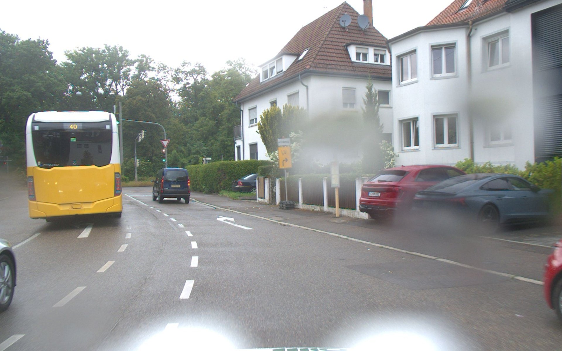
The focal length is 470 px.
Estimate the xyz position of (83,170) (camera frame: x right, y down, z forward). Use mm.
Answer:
(-5871, -58, 13734)

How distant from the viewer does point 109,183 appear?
1404cm

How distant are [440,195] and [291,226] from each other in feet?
16.6

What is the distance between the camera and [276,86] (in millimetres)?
34056

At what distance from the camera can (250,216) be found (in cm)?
1794

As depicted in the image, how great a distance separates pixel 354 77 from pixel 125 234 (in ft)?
73.9

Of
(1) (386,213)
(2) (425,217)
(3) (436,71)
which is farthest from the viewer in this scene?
(3) (436,71)

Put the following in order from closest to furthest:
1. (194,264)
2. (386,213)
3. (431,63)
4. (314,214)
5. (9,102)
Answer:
(194,264)
(386,213)
(314,214)
(431,63)
(9,102)

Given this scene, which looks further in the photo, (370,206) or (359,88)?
(359,88)

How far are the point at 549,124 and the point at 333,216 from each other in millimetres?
9158

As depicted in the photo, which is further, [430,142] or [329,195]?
[430,142]

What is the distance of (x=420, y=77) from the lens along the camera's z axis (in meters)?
22.0

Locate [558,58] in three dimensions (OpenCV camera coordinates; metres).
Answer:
(10.12, -4.03, 17.49)

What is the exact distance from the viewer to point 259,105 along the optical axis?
3811cm

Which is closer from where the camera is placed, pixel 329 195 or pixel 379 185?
pixel 379 185

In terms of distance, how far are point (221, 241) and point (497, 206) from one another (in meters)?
6.68

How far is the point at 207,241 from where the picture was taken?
11.1 meters

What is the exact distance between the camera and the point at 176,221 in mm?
15526

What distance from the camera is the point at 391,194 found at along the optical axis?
1333 cm

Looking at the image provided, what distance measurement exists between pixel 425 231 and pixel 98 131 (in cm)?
964

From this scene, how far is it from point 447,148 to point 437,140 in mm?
691

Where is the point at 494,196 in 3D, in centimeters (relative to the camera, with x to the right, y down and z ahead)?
(499, 55, 1129)

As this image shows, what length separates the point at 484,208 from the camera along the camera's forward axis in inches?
436
